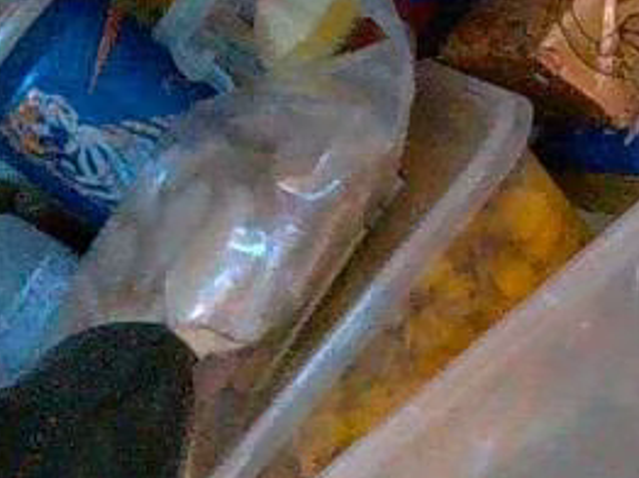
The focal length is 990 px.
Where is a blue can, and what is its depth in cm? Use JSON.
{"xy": [71, 96], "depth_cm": 33.6}
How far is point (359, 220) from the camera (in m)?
0.235
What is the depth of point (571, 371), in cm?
15.8
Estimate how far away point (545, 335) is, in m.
0.160
